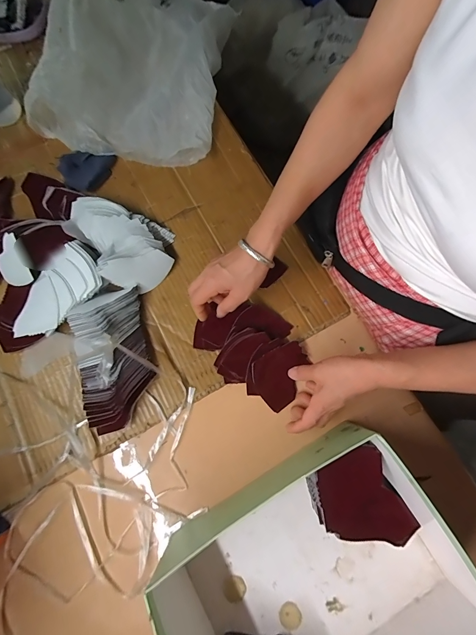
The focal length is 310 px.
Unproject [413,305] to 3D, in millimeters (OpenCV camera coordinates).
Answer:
(205, -15, 364)

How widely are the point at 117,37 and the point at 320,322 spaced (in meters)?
0.65

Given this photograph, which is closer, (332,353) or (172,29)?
(332,353)

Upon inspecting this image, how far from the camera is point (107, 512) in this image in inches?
17.64

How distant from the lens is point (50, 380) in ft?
1.57

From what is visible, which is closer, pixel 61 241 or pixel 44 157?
pixel 61 241

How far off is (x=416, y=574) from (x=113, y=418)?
0.45 m

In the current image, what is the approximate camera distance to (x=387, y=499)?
39.0 cm

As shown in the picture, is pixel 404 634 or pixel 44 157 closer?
pixel 404 634

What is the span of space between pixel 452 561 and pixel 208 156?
678mm

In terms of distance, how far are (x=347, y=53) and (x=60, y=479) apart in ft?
5.31

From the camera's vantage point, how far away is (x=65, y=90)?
47.6 cm

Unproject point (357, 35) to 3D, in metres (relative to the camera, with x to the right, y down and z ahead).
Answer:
(0.471, -1.110, 1.148)

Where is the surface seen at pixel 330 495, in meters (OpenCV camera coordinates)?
(0.109, 0.206, 0.384)

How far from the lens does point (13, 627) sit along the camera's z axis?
41.4 centimetres

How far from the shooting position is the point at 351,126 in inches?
13.47

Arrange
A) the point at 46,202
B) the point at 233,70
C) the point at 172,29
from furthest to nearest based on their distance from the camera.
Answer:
1. the point at 233,70
2. the point at 172,29
3. the point at 46,202

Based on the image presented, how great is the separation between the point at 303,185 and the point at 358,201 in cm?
7.0

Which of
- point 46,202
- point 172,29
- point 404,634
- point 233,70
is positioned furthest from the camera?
point 233,70

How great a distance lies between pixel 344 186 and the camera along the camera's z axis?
41.7 centimetres

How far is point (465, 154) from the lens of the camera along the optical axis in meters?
0.20

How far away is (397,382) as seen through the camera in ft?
1.14

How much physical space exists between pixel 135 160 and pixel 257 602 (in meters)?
0.69
